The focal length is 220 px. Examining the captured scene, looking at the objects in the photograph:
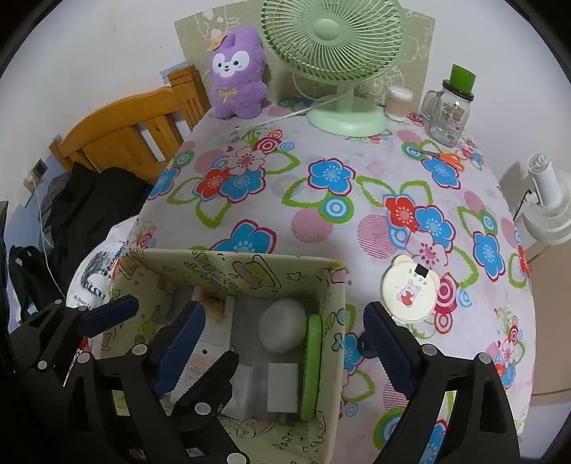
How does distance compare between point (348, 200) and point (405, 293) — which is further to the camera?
point (348, 200)

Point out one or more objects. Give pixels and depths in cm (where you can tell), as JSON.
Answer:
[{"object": "green desk fan", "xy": [332, 39]}, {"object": "white floor fan", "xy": [550, 211]}, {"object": "round bear-print card", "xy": [410, 293], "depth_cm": 21.5}, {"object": "green lid", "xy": [462, 79]}, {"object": "cartoon-print storage box", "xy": [232, 268], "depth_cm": 16.7}, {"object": "purple plush", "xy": [237, 75], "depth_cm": 34.8}]

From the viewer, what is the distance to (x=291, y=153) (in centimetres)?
35.6

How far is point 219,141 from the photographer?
40.0cm

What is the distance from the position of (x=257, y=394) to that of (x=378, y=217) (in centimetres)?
25.7

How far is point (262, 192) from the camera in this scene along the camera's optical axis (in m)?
0.316

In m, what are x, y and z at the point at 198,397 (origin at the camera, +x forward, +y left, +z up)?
(0.077, 0.039, -0.070)

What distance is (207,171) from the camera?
0.356m

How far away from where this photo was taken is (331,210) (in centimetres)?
28.9

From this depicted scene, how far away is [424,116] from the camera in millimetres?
402

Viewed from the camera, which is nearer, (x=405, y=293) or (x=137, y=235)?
(x=405, y=293)

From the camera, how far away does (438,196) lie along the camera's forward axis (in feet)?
0.933

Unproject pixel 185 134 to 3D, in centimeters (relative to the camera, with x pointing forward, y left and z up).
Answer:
(59.5, 31.9, 35.4)

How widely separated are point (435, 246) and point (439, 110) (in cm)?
30.1

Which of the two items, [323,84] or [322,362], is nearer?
[322,362]

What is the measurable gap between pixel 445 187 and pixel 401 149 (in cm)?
11.1

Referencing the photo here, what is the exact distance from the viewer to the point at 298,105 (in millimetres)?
447

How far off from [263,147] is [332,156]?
0.410 feet
